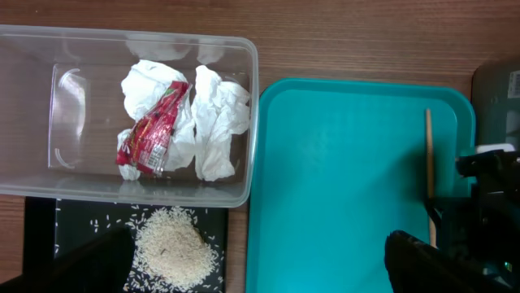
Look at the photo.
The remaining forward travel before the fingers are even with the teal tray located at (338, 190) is 0.24 meters.
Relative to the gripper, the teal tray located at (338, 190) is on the right.
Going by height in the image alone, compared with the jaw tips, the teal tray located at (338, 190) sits higher.
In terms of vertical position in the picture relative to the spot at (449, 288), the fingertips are further up.
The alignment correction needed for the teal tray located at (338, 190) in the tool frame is 0.11 meters to the right and 0.15 meters down.
